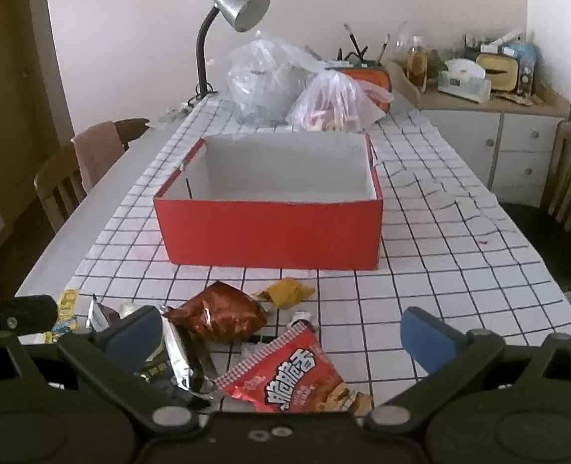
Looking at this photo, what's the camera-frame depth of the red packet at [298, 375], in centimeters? 30 centimeters
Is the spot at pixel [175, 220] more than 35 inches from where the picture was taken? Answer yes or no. no
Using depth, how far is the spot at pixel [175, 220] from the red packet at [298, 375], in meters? 0.25 meters
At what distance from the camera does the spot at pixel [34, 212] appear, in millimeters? 2244 millimeters
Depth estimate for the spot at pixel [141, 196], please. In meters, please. 0.67 meters
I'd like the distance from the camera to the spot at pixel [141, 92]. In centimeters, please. 125 centimeters
